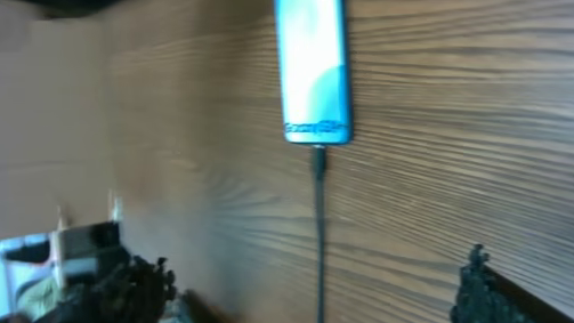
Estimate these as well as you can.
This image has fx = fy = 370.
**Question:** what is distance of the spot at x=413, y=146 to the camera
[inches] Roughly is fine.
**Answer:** 9in

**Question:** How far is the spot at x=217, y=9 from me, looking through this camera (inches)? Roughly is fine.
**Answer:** 16in

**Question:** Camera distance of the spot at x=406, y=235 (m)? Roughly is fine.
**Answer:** 0.24m

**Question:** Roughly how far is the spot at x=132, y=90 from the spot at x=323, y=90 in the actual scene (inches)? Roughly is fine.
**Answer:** 20in

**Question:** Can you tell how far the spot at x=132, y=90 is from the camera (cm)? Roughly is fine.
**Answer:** 69cm

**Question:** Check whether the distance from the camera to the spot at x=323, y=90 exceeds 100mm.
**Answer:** yes

